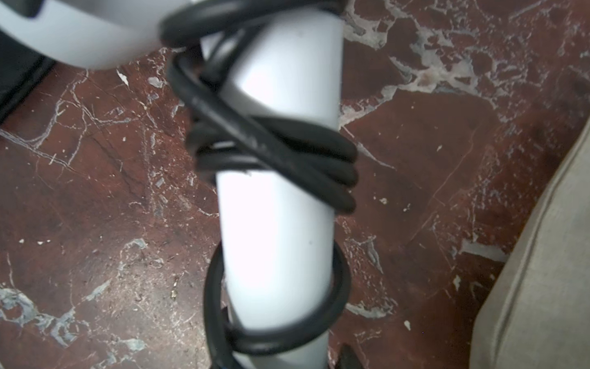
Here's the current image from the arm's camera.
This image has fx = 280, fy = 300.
How far does the camera sit from the slim handle located at (280, 214)? Measure in cm. Reply in plain English.

Close to 5.6 centimeters.

how far away is the point at (492, 151) from the camera in this shot
Measure in cm. Reply in plain English.

I'd say 19.3 centimeters.

Would the point at (91, 118) be more than 30 centimeters from the camera in this shot? Yes or no?

No.

Estimate the camera's range to the point at (392, 143). Measure in cm. Reply in plain English.

It's roughly 19.7 centimeters from the lens.

Relative to the camera, is the point at (128, 79) nearer than the point at (94, 305)? Yes or no?

No.

